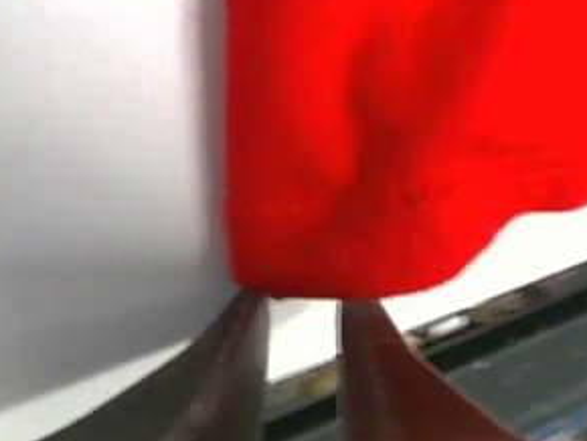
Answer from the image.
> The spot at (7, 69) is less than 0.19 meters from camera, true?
Yes.
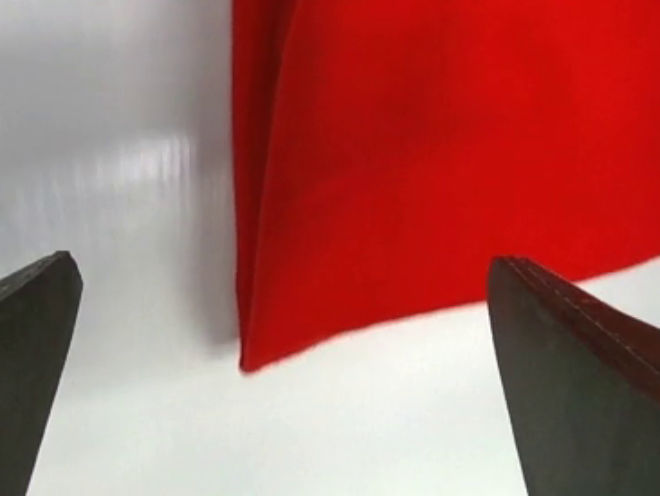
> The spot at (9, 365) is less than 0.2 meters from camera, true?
Yes.
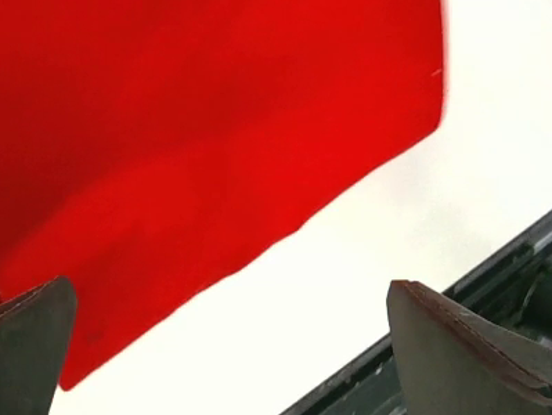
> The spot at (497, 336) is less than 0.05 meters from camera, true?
No.
